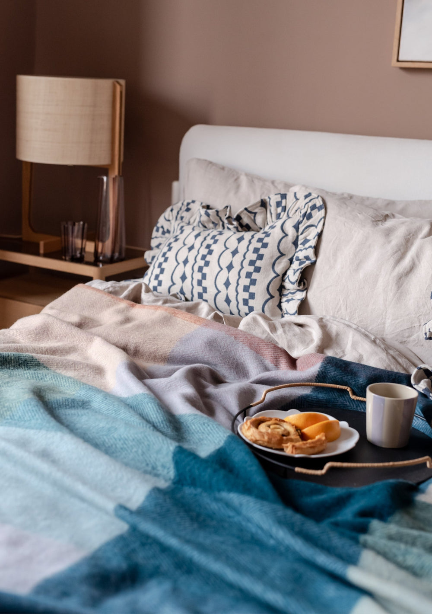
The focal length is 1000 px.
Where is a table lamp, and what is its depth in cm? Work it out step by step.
Location: (70, 139)
Endpoints: (64, 77), (96, 250)
Size in the image = sqrt((96 - 64)**2 + (250 - 77)**2) = 176 px
Physical size ~ 47.6 cm
Distance = focal length * physical size / size in the image = 1000 * 47.6 / 176 = 270.5 cm
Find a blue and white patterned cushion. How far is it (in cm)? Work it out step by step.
Location: (237, 253)
Endpoints: (150, 264), (315, 243)
Size in the image = sqrt((315 - 150)**2 + (264 - 243)**2) = 166 px
Physical size ~ 38.8 cm
Distance = focal length * physical size / size in the image = 1000 * 38.8 / 166 = 233.7 cm
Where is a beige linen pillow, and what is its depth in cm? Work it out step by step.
Location: (227, 186)
Endpoints: (184, 180), (286, 192)
Size in the image = sqrt((286 - 184)**2 + (192 - 180)**2) = 103 px
Physical size ~ 26.4 cm
Distance = focal length * physical size / size in the image = 1000 * 26.4 / 103 = 256.3 cm
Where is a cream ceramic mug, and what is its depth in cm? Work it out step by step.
Location: (389, 414)
Endpoints: (386, 447), (392, 384)
Size in the image = sqrt((392 - 386)**2 + (447 - 384)**2) = 63 px
Physical size ~ 10.5 cm
Distance = focal length * physical size / size in the image = 1000 * 10.5 / 63 = 166.7 cm
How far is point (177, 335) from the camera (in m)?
2.04
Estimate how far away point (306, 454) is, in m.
1.60
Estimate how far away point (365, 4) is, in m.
2.57
